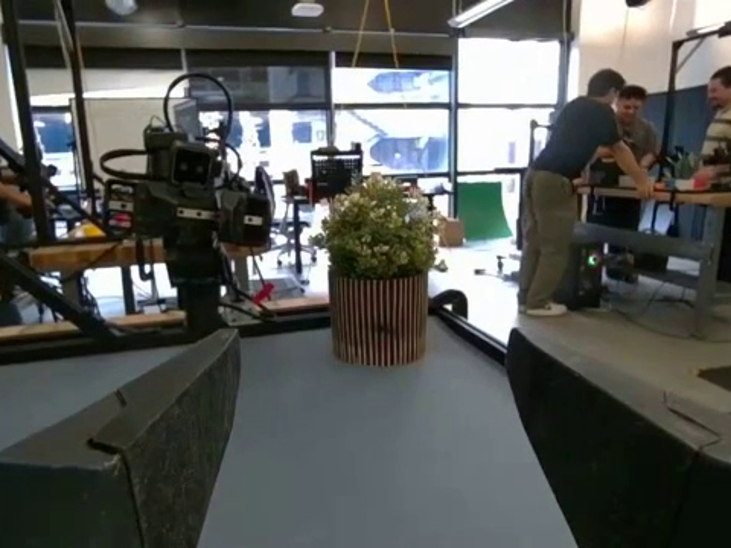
Say the depth of the spot at pixel (x=483, y=452). Roughly is fine.
Answer: 0.4 m.
How far away from the viewer does the spot at pixel (x=264, y=128) sit? Roughly is fine.
Answer: 4.0 m.
What's the camera's distance to the spot at pixel (x=434, y=184)? Roughly is fine.
Answer: 4.4 m.
How far into the scene is the spot at pixel (x=284, y=37), counting from the camera? Roughly is fine.
Answer: 4.0 m.
At what distance from the camera does the spot at pixel (x=545, y=60) appear? Roughly is fine.
Answer: 4.4 m.
